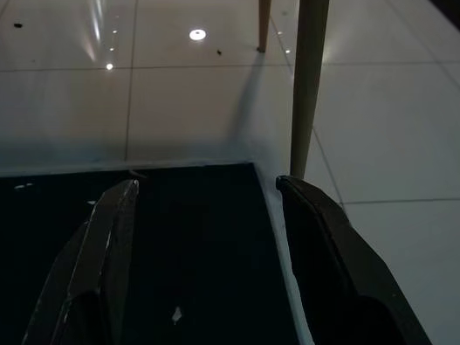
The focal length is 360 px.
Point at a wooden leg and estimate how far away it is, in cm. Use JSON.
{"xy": [312, 55], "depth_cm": 64.3}
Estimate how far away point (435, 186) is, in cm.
96.0
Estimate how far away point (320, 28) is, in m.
0.612
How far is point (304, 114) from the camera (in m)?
0.724
